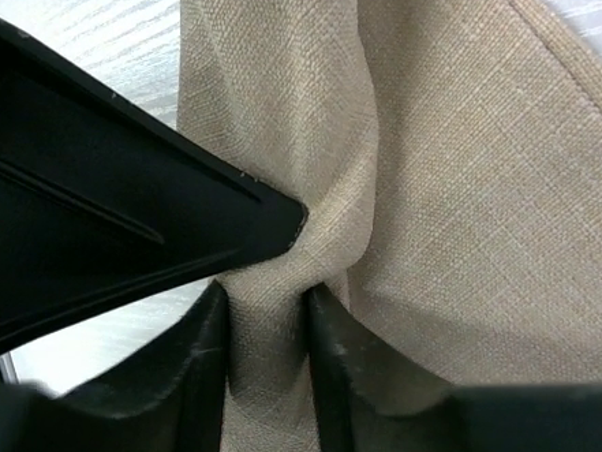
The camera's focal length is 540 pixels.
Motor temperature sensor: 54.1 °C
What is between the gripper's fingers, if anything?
A bunched fold of beige cloth.

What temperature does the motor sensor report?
The motor sensor reports 54.1 °C.

Find out if pixel 243,43 is farther than 66 mm from the camera
Answer yes or no.
Yes.

Which sits in front relative to the camera, pixel 378,368 or the napkin at 482,165?
Pixel 378,368.

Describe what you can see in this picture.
A piece of beige woven cloth is bunched up in the middle of the view and spreads out flat to the right. A large black pointed part comes in from the left, and two dark, blurry fingers reach up from the bottom edge. The surface behind is pale with a faint grain.

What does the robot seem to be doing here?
It seems to be handling a cloth, perhaps to fold or move it.

distance from the napkin at 482,165 to pixel 493,193?
7 mm.

